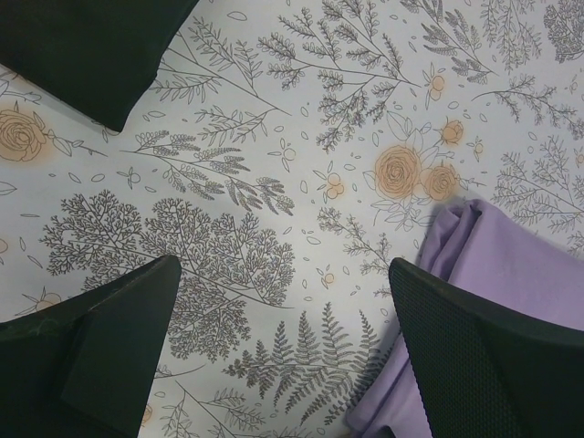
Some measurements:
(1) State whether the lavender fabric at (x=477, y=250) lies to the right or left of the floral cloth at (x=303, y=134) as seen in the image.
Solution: right
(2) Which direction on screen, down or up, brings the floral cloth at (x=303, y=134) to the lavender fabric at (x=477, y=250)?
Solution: down
